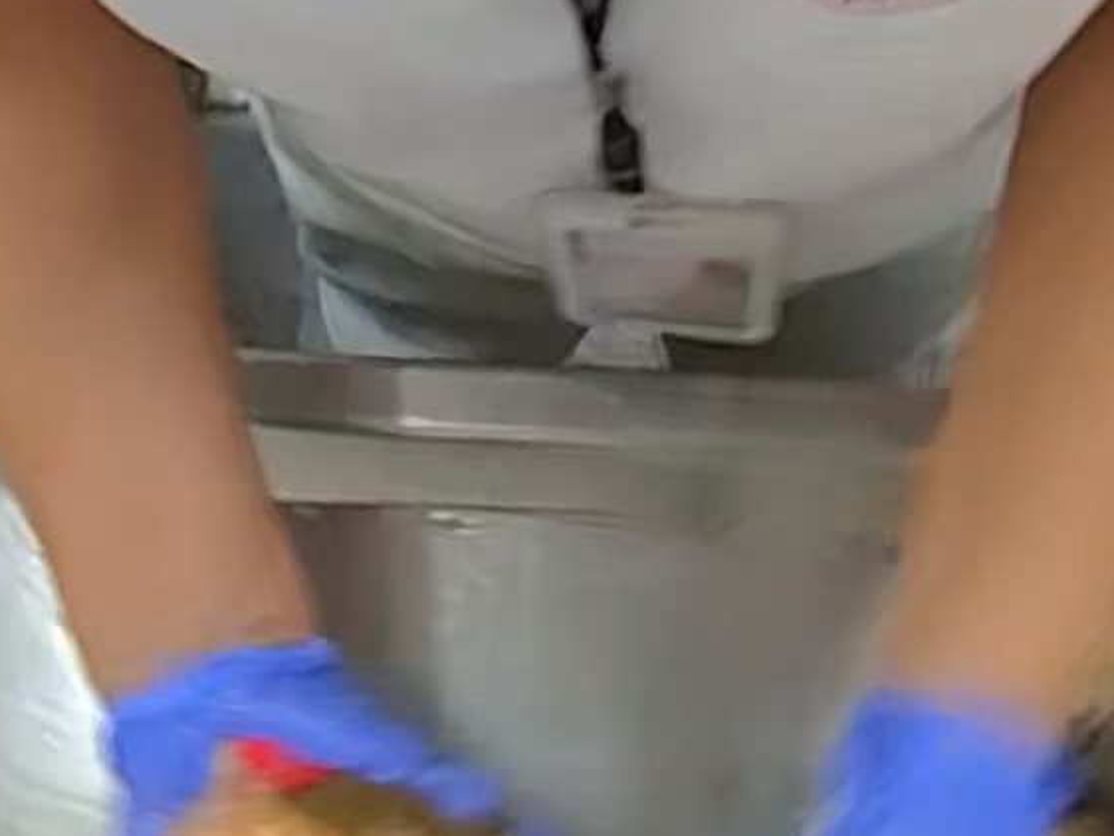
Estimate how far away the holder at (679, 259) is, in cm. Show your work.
Opposite edges: (546, 254), (783, 277)
Physical size ≈ 6.7 cm
Size in pixels = √((783 − 546)² + (277 − 254)²) = 238 px
Focal length ≈ 1530 px
Depth = focal length × physical size / size in pixels = 1530 × 6.7 / 238 = 43.1 cm
